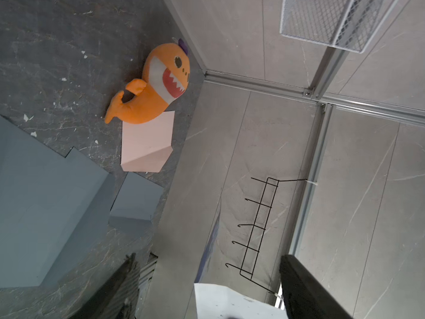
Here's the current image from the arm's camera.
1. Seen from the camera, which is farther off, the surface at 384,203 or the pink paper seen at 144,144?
surface at 384,203
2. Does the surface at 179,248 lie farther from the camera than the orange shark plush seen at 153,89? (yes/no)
Yes.
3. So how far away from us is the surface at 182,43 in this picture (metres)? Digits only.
0.459
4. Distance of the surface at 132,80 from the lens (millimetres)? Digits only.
413
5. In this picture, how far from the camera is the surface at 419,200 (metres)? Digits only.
0.633
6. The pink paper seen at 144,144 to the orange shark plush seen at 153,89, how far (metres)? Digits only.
0.164
